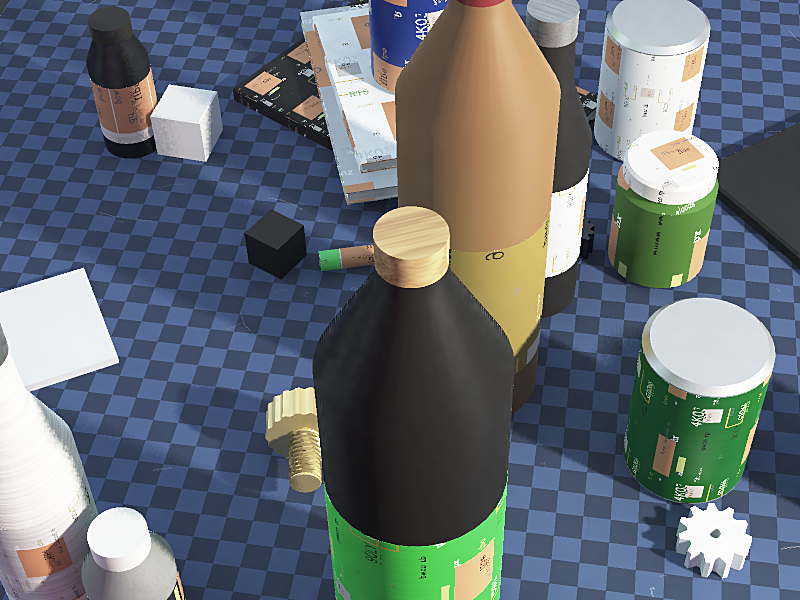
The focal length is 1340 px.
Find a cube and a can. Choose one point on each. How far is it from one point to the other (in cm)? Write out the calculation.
Cube: pixel (187, 123), depth ≈ 100.3 cm
Can: pixel (649, 71), depth ≈ 94.8 cm
Gap in the image plane ≈ 33.7 cm
Depth gap = 100.3 - 94.8 = 5.5 cm
Total distance = √(gap in the image plane² + depth gap²) = √(33.7² + 5.5²) = 34.1 cm
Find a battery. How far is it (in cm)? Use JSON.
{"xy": [346, 257], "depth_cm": 93.8}
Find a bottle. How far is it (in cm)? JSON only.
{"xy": [128, 560], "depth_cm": 66.9}
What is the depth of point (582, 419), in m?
0.852
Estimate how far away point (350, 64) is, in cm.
105.6
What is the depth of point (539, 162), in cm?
70.8
